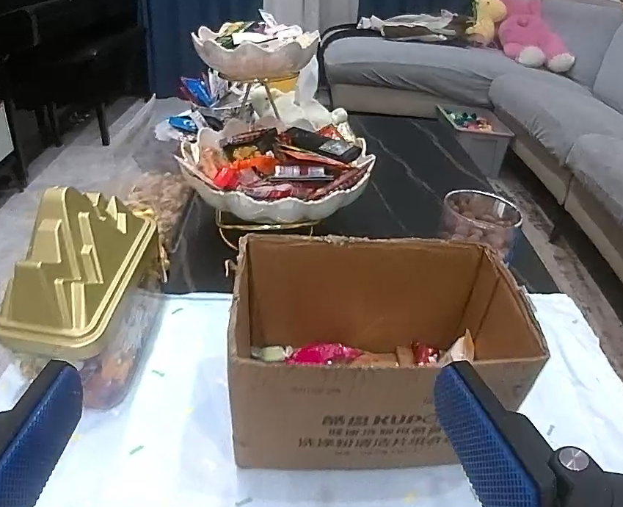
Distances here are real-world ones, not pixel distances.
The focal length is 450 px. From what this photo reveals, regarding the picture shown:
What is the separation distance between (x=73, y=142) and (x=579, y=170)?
215.8 cm

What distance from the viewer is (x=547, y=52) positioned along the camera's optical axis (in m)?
1.925

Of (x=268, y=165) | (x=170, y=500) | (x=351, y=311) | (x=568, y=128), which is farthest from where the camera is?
(x=568, y=128)

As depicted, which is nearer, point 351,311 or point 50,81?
point 351,311

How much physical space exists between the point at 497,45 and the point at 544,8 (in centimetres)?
47.7

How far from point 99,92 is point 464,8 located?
2.146m

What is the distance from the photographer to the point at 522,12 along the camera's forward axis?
84.20 inches

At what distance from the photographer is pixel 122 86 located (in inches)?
83.25

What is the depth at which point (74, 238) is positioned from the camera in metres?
0.369

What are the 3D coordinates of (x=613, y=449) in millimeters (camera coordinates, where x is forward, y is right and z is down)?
(371, 330, 208)

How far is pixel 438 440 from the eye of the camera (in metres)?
0.340

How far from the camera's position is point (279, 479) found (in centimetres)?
35.9

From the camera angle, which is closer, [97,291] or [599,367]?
[97,291]

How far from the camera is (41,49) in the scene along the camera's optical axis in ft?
4.913

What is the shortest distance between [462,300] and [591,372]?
21.3cm

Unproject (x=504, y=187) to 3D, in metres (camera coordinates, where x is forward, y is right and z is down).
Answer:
(1.742, 0.806, -0.266)

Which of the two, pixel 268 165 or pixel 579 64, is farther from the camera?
pixel 579 64

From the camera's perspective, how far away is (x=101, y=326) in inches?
14.06

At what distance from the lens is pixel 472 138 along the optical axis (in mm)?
1694

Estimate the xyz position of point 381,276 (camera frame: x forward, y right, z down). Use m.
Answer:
(0.419, 0.066, 0.022)

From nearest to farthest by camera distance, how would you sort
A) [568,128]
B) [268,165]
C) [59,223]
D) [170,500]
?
[170,500], [59,223], [268,165], [568,128]

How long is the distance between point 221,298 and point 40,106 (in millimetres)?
1742

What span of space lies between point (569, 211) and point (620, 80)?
0.878m
